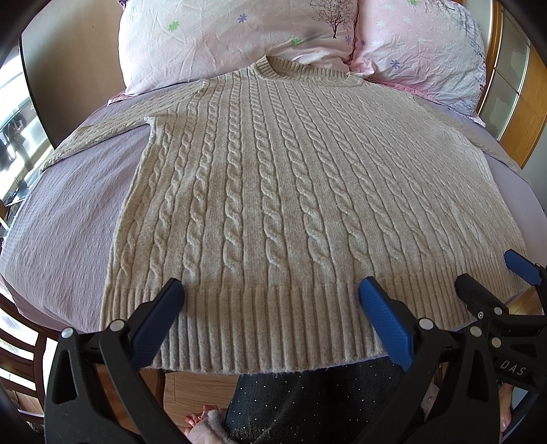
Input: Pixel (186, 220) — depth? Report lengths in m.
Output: Its depth is about 0.14 m.
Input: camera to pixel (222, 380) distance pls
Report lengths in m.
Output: Maybe 0.61 m.
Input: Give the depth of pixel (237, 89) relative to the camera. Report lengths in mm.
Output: 286 mm, roughly.
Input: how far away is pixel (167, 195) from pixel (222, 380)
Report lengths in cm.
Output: That's roughly 78 cm.
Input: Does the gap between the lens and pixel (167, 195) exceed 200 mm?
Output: Nope
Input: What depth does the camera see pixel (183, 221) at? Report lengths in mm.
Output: The depth is 135 mm.
